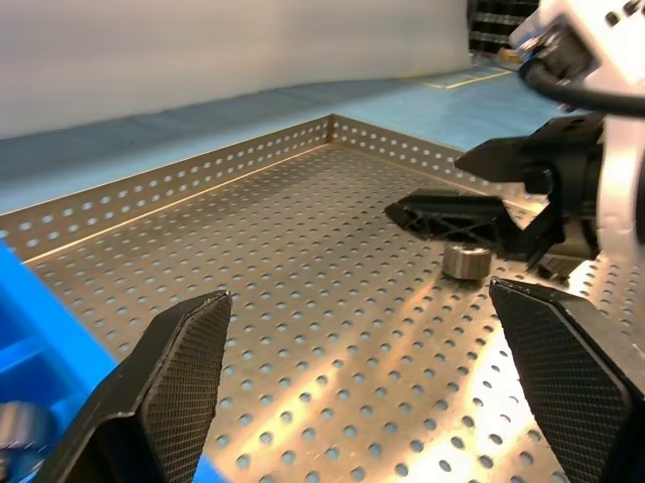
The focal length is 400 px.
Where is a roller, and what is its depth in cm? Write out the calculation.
Location: (467, 260)
Endpoints: (444, 260), (490, 267)
Span in the image = √((490 - 444)² + (267 - 260)²) = 47 px
Real span ≈ 3.4 cm
Distance = focal length × real span / span in the image = 400 × 3.4 / 47 = 28.9 cm
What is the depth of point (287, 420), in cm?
20.2
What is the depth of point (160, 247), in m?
0.318
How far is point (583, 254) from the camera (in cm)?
18.6
